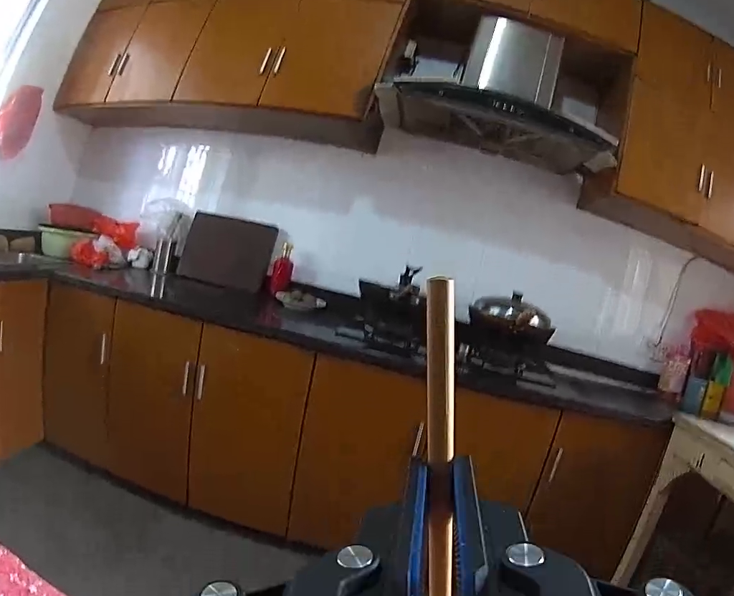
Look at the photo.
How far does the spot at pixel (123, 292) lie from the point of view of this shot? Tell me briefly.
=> Looking through the camera, the spot at pixel (123, 292) is about 133.9cm away.
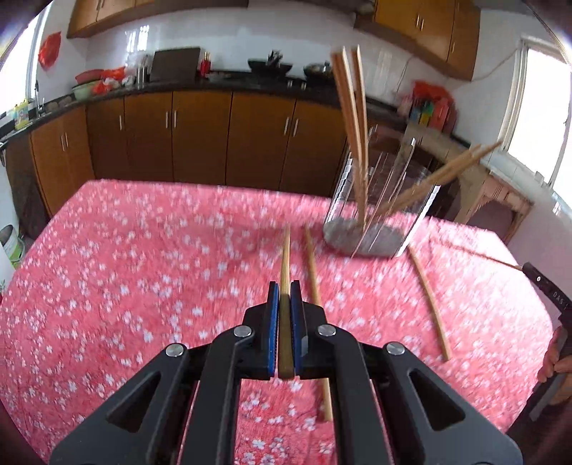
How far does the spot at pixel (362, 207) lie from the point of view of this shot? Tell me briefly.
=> Looking through the camera, the spot at pixel (362, 207) is about 28.1cm away.
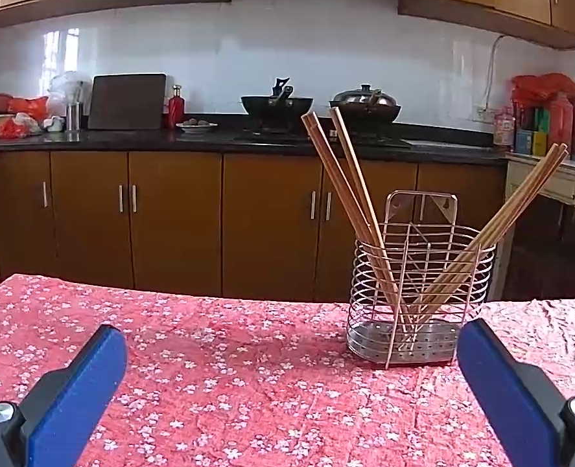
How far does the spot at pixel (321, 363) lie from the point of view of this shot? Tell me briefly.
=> Looking through the camera, the spot at pixel (321, 363) is about 39.1cm away.
